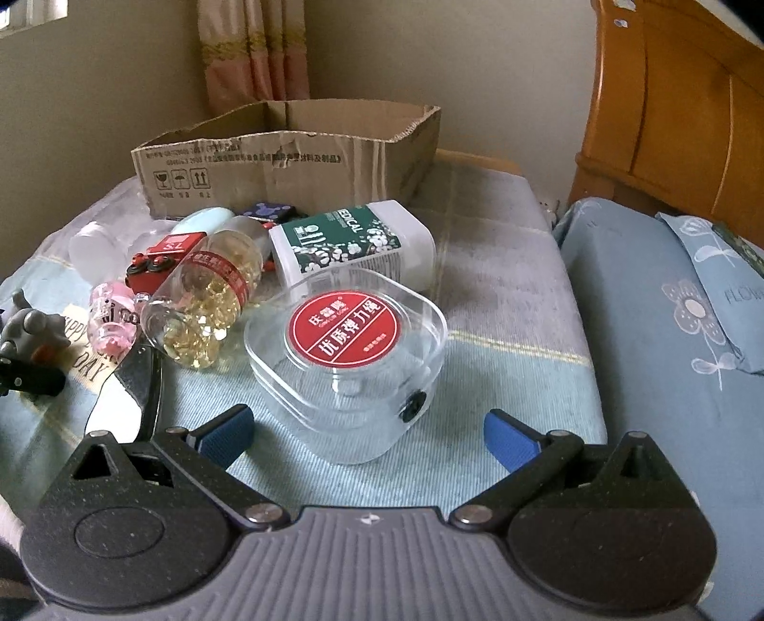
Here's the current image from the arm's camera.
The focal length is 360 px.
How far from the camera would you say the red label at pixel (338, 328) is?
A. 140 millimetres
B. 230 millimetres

A

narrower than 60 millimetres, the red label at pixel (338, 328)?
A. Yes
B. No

A

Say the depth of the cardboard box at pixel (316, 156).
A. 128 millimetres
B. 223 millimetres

B

